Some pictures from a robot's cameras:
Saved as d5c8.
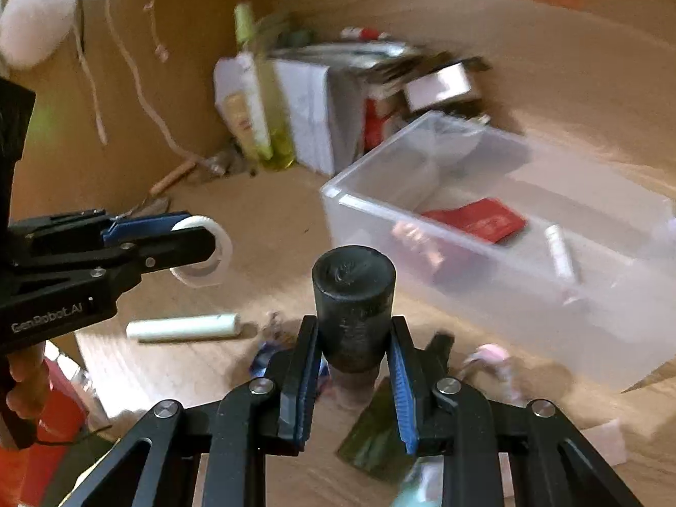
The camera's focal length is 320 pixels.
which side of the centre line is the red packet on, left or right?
right
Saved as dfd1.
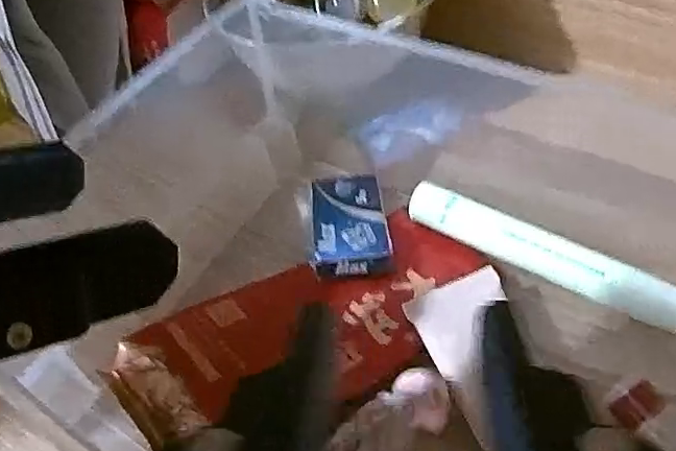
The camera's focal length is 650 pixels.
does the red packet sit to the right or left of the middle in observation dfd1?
left
